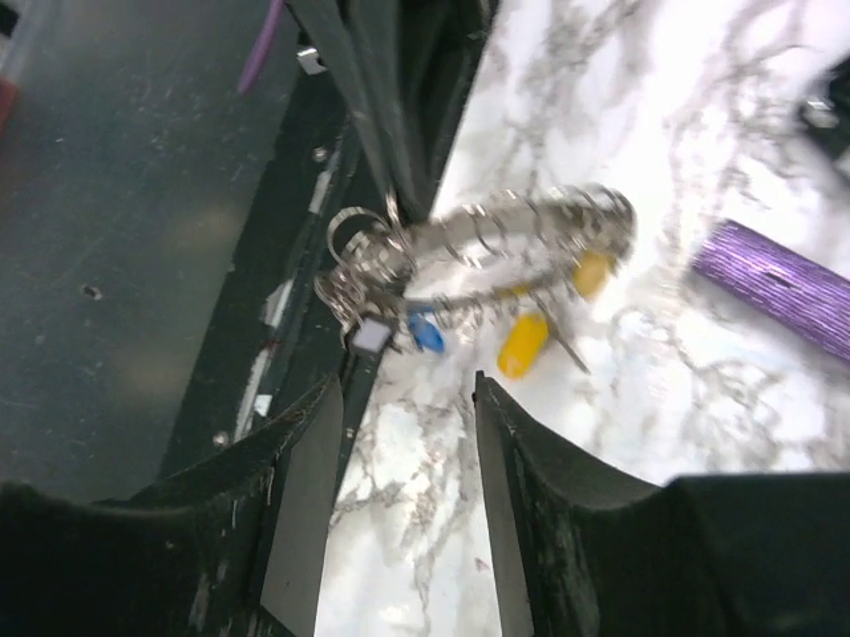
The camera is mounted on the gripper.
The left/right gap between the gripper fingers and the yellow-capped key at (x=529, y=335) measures 7 centimeters to the right.
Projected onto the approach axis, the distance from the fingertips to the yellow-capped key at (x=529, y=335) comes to 13 centimeters.
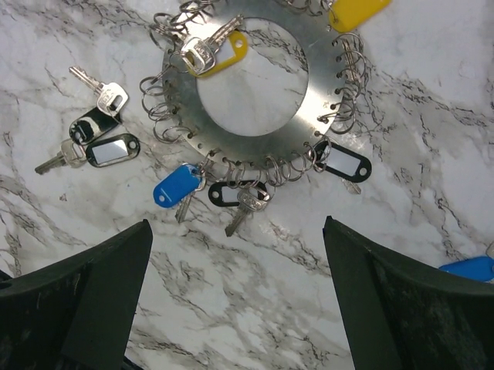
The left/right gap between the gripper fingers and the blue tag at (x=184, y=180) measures 5 centimeters to the left.
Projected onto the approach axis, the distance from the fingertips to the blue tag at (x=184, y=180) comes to 9 centimeters.
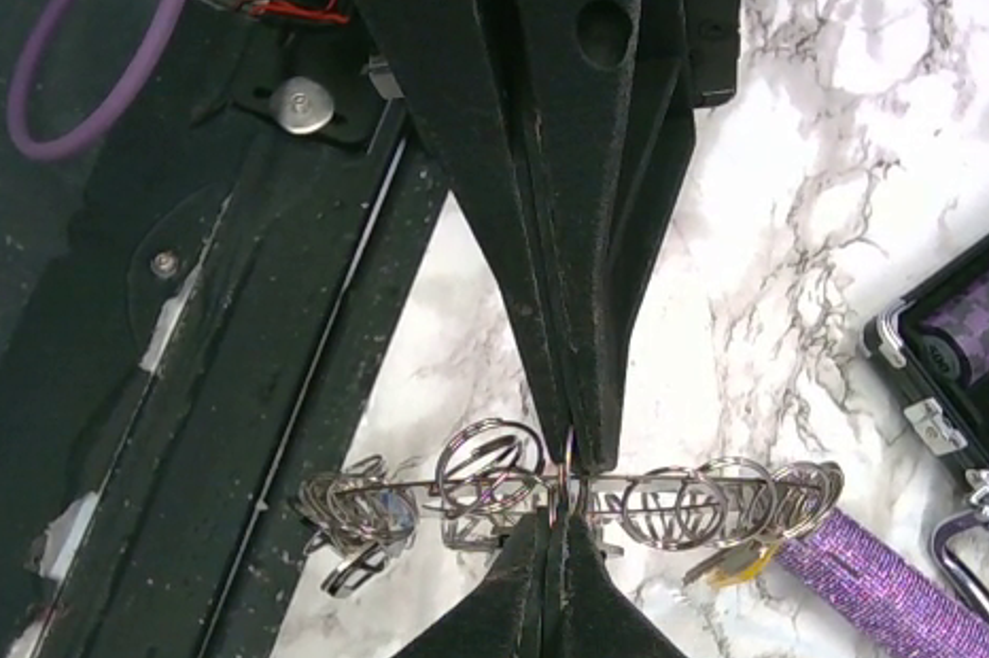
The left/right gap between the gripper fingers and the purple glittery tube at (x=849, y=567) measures 12 centimeters to the right.
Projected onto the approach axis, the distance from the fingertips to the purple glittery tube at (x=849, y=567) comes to 11 centimeters.
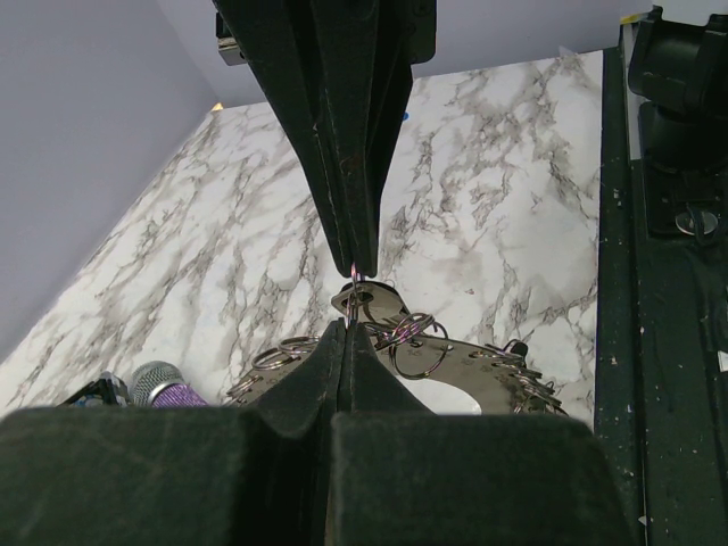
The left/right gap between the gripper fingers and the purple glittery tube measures 17 centimeters to the left.
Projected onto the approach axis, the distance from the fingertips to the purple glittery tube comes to 10 centimeters.
